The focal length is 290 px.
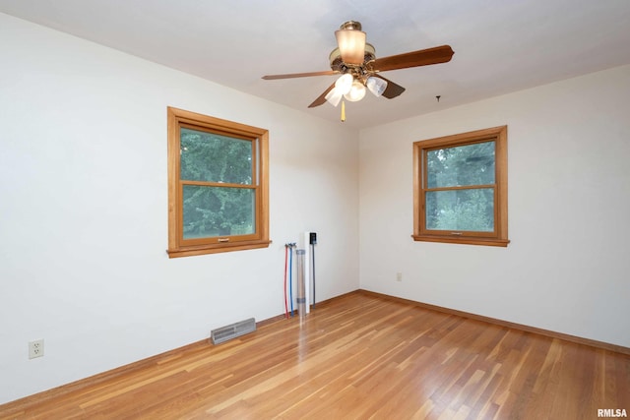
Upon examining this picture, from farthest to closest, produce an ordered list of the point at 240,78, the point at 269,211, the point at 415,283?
1. the point at 415,283
2. the point at 269,211
3. the point at 240,78

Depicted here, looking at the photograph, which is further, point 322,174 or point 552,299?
point 322,174

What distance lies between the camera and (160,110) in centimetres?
258

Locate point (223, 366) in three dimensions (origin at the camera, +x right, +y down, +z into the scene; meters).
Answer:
(-0.76, 1.31, 2.42)

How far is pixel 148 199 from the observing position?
2498 mm

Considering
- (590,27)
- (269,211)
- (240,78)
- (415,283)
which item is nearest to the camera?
(590,27)

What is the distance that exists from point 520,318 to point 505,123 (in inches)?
85.1

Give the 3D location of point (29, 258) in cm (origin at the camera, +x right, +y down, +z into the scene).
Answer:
(-197, 33, 198)

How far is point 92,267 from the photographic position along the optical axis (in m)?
2.22

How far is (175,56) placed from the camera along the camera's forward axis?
95.7 inches

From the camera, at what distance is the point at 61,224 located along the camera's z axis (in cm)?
210

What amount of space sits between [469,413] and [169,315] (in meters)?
2.45

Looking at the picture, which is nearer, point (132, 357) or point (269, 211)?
point (132, 357)

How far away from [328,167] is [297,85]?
4.69 feet

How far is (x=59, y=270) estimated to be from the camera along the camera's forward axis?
2.09m

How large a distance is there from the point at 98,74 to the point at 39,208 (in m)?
1.10

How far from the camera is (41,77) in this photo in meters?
2.03

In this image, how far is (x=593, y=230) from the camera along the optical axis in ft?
9.07

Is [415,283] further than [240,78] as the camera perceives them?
Yes

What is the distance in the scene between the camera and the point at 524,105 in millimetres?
3121

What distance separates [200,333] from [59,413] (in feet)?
3.57

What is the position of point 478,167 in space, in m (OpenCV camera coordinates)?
(2.00, -0.52, 3.53)

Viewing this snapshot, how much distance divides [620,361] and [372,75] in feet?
10.4
